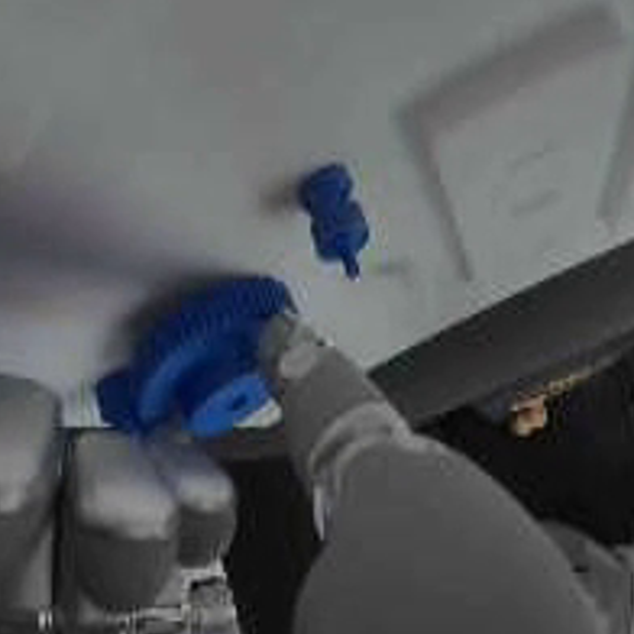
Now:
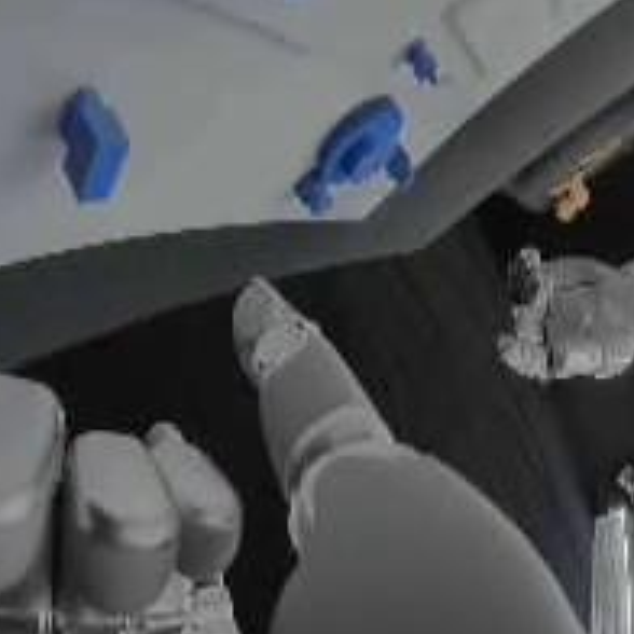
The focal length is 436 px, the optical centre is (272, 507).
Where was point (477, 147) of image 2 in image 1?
[440, 367]
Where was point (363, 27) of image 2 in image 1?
[148, 76]
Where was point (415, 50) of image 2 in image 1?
[324, 181]
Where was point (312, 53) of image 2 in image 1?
out of view
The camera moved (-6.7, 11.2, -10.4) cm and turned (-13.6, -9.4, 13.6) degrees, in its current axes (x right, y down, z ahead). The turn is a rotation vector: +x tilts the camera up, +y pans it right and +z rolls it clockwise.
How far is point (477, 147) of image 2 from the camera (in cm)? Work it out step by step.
Match in image 1: (440, 367)
Lens distortion: too large to triangulate
Depth ≈ 38.4 cm
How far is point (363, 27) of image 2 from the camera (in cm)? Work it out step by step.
Match in image 1: (148, 76)
Lens distortion: too large to triangulate
Depth ≈ 15.0 cm
